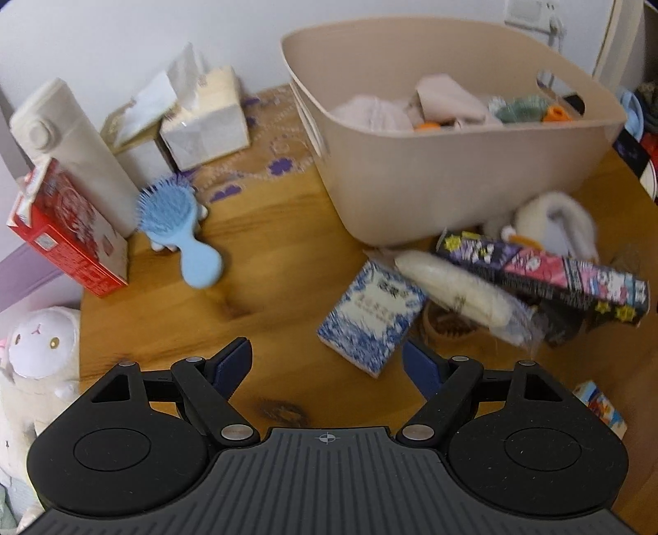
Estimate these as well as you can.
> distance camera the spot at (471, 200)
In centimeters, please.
18.4 centimeters
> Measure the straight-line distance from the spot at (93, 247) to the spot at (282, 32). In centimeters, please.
32.6 centimeters
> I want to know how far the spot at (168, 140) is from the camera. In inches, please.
10.3 inches
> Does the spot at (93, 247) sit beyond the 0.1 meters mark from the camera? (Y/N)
Y
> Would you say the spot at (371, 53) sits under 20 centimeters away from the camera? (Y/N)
N
